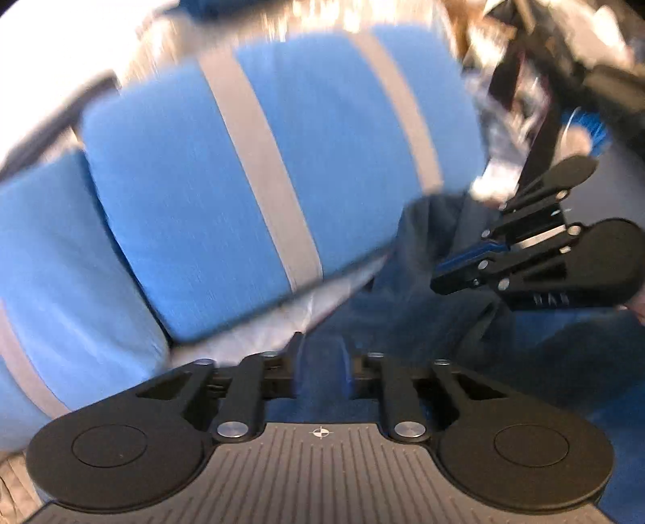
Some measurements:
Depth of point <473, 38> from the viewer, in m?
0.422 m
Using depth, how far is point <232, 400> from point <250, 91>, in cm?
36.0 cm
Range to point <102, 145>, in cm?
27.1 cm
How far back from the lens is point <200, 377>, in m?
0.081 m
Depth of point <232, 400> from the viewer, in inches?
2.8 in
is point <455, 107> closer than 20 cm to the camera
no
